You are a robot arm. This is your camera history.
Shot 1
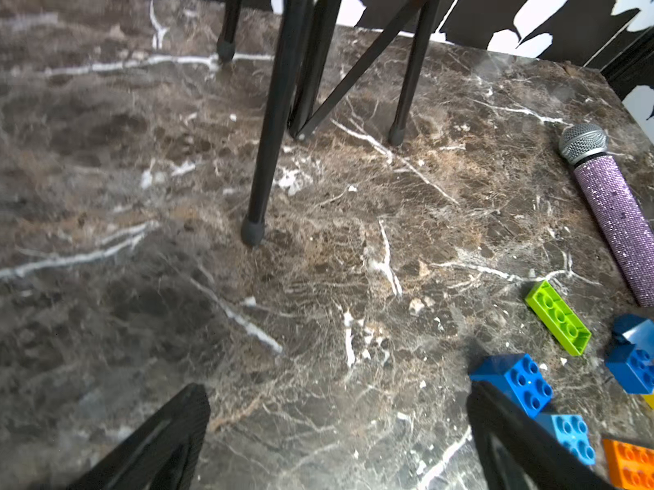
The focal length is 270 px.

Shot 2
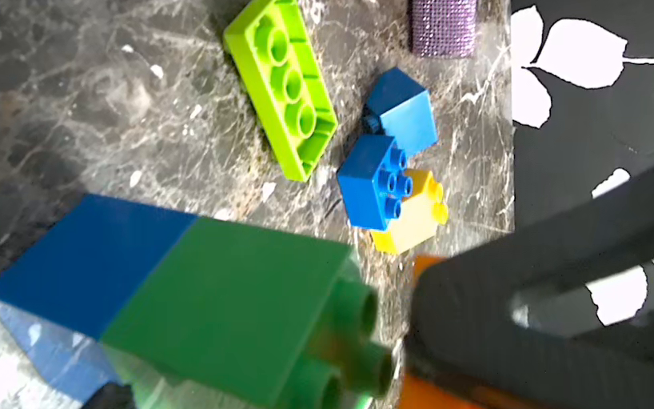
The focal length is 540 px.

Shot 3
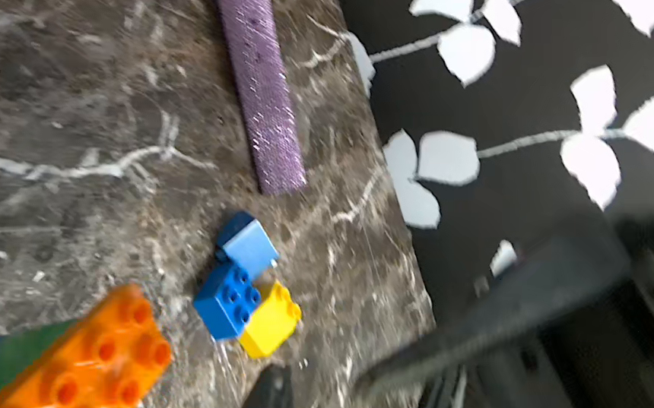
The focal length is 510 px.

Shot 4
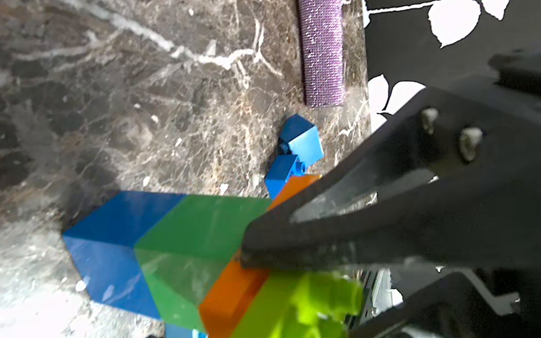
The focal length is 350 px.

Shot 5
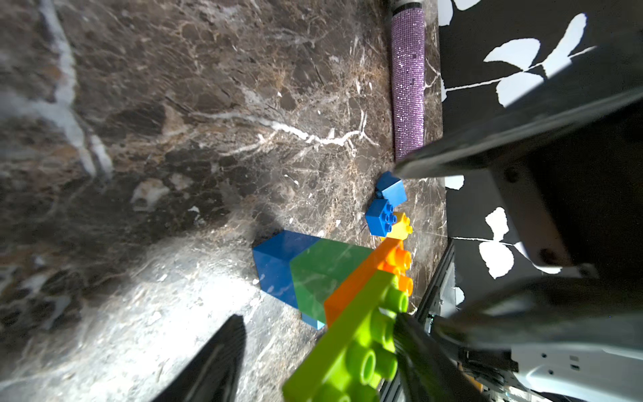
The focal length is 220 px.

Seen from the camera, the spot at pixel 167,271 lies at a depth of 119 mm.
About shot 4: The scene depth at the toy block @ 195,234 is 120 mm.
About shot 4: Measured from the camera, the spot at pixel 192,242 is 116 mm away.
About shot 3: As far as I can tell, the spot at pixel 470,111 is 719 mm from the camera.
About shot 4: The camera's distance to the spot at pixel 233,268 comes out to 100 mm.
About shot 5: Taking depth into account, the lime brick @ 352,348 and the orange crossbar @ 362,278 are 33 mm apart.
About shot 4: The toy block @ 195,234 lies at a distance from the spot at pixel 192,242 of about 4 mm.
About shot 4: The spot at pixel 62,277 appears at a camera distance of 138 mm.
